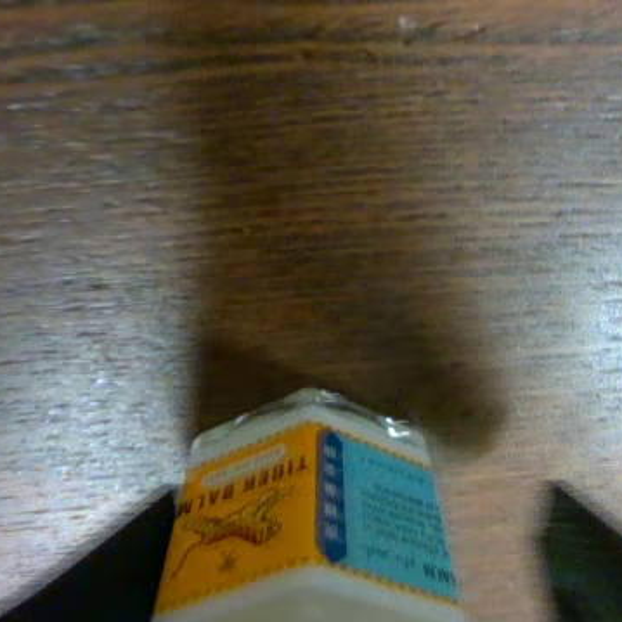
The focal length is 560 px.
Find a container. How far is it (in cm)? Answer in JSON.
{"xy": [311, 543], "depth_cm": 6.4}
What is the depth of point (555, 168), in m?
0.073
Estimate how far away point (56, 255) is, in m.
0.075
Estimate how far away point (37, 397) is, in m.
0.089
